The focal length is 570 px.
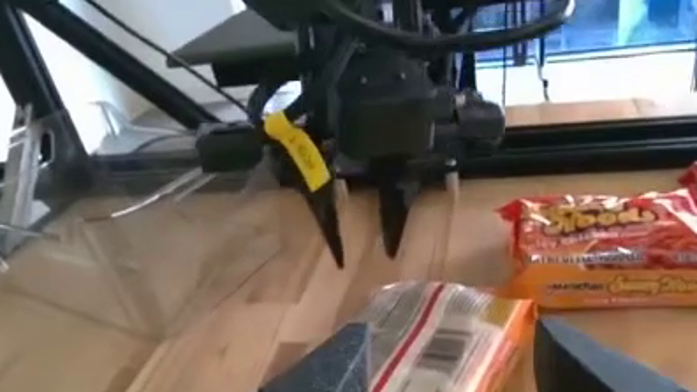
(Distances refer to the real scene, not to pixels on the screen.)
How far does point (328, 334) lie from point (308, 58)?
17.5 centimetres

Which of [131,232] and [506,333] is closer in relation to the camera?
[506,333]

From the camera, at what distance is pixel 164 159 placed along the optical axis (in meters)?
0.646

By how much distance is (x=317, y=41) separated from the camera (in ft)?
0.983

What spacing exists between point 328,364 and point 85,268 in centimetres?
49.1

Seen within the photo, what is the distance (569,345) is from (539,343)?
12mm

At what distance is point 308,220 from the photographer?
1.693ft

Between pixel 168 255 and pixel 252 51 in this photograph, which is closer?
pixel 168 255

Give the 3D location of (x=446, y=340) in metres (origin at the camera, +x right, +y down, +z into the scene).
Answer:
(0.052, 0.077, 0.295)

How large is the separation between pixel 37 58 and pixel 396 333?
1.568 feet

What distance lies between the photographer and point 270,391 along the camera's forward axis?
0.074 meters

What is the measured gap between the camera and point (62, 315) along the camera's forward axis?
0.455 meters

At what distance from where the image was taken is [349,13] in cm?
25.1

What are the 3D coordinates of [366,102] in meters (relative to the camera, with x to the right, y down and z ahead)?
(0.009, -0.043, 0.269)

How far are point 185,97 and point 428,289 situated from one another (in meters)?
0.350

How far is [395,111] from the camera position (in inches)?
10.74

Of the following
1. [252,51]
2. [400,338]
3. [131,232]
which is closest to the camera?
[400,338]

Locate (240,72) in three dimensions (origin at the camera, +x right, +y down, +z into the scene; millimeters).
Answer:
(-161, -185, 904)

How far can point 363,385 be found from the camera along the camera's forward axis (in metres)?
0.088

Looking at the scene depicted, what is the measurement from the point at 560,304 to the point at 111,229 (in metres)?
0.431

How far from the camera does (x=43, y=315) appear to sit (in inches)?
18.13

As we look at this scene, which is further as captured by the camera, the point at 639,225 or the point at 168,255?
the point at 168,255

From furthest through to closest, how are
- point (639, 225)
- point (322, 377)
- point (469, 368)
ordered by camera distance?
point (639, 225), point (469, 368), point (322, 377)
